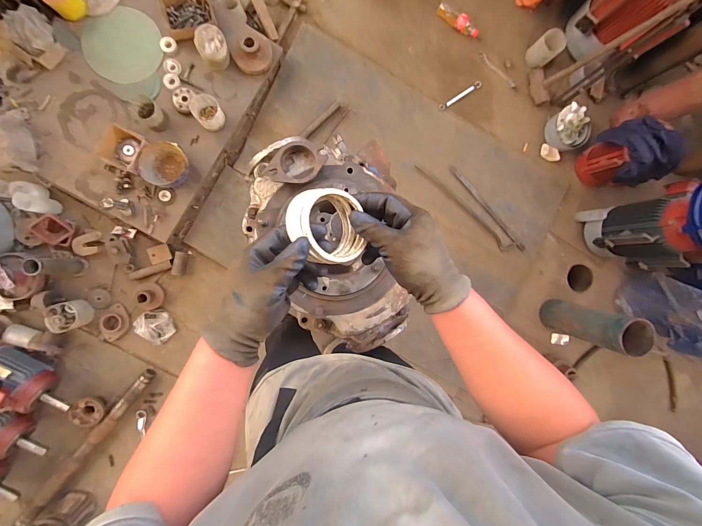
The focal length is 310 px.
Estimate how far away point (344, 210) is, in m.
0.36
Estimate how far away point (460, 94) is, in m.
1.52
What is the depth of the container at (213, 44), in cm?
124.7
